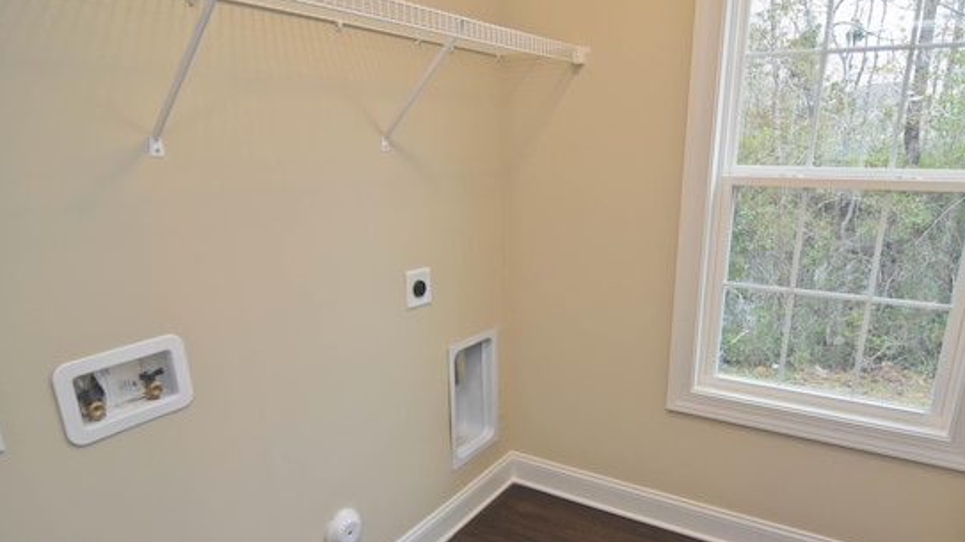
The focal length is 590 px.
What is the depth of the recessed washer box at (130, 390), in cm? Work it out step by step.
Edges: (56, 407), (189, 368)
Real size: about 28.6 cm
Size in pixels = sqrt((189 - 56)^2 + (407 - 368)^2) = 139 px
Distance = focal length * real size / size in pixels = 590 * 28.6 / 139 = 121.4 cm
